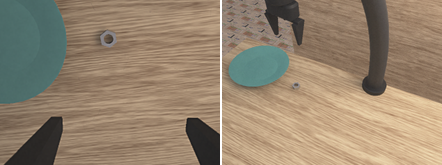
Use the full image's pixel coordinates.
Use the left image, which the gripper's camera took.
lateral and vertical fingertip move to the nut at (107, 43) = left 1.4 centimeters, up 0.4 centimeters
